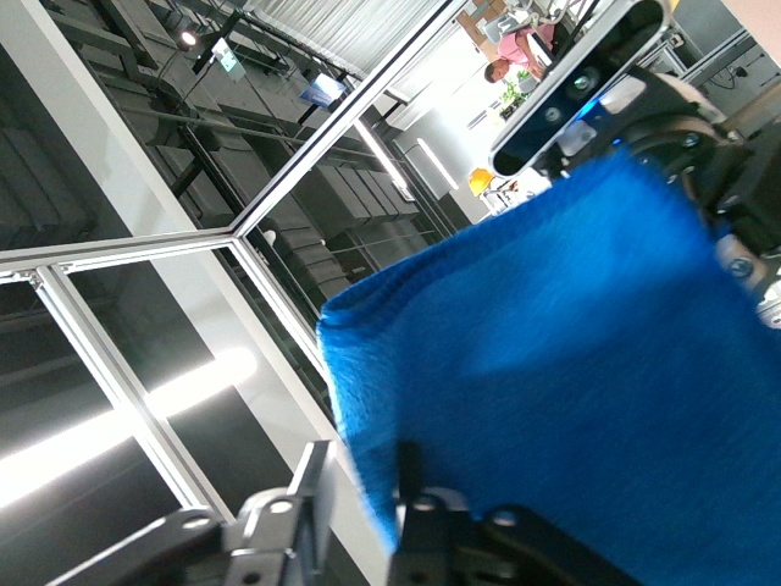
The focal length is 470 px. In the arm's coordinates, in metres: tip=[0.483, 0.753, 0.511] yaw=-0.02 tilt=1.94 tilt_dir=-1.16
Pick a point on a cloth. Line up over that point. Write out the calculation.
Cloth: pixel (574, 363)
Where the gripper would land: (515, 381)
Gap right in the image: about 0.005 m
Gap up in the image: about 0.000 m
Image right, in the arm's axes = (cos(yaw), sin(yaw)) = (cos(-0.02), sin(-0.02)) = (1.000, -0.020)
Image up, in the arm's axes = (-sin(yaw), cos(yaw)) = (0.020, 1.000)
Move = gap right * image right + gap up * image up = 0.005 * (1.000, -0.020) + 0.000 * (0.020, 1.000) = (0.005, 0.000) m
Goal = tip + move = (0.483, 0.753) + (0.005, 0.000) = (0.488, 0.753) m
Distance to move = sqrt(0.005^2 + 0.000^2) = 0.005 m
Lined up already (within 0.02 m)? 0.005 < 0.02, so yes
